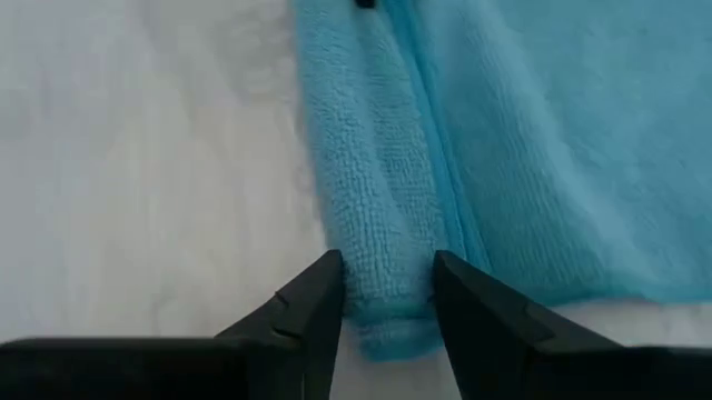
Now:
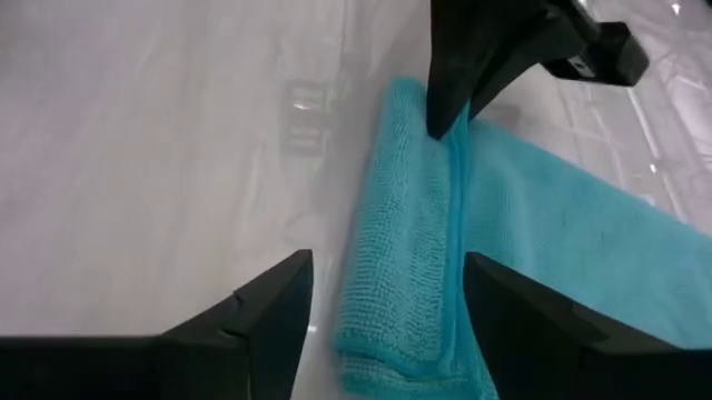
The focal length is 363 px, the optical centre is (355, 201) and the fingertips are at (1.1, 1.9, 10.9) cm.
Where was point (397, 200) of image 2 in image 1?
[346, 114]
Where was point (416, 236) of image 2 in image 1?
[384, 147]
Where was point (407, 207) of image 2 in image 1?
[361, 116]
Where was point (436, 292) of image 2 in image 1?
[433, 210]
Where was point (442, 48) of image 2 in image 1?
out of view
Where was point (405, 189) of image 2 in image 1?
[350, 95]
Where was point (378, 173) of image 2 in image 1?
[313, 91]
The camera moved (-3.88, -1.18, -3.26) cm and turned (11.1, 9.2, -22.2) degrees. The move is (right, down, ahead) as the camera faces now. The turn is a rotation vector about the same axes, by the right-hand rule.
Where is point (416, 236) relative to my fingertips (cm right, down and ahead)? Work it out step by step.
Same point in image 1: (384, 147)
Lens distortion: small
Without the rotation = (384, 147) rotated by (-11.1, -9.2, 22.2) degrees = (331, 220)
Parallax in x = 331 − 416 = -85 px
Pixels from centre = 331 − 355 = -24 px
Depth = (focal length × move right − pixels from centre × move ahead) ÷ parallax = (363 × (-3.88) − (-24) × (-3.26)) ÷ (-85) = (-1408.44 − 78.24) ÷ (-85) = -1486.68 ÷ (-85) = 17.5 cm
Right of the camera = (x − centre x) × depth ÷ focal length = (416 − 355) × 17.5 ÷ 363 = 2.9 cm
Down from the camera = (y − centre y) × depth ÷ focal length = (236 − 201) × 17.5 ÷ 363 = 1.7 cm
Offset = (right, down, depth) − fingertips = (2.9, 1.7, 17.5) − (1.1, 1.9, 10.9) = (1.8, -0.2, 6.6) cm
If I closed now, would that point be between the fingertips? no
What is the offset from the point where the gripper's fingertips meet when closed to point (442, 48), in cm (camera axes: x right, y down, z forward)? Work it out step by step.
Same point in image 1: out of view, so can't triangulate
Estimated depth ≈ 18.7 cm
Right of the camera = (x − centre x) × depth ÷ focal length = (442 − 355) × 18.7 ÷ 363 = 4.5 cm
Down from the camera = (y − centre y) × depth ÷ focal length = (48 − 201) × 18.7 ÷ 363 = -7.9 cm
Offset = (right, down, depth) − fingertips = (4.5, -7.9, 18.7) − (1.1, 1.9, 10.9) = (3.4, -9.8, 7.8) cm
If I closed now, would that point be between the fingertips? no
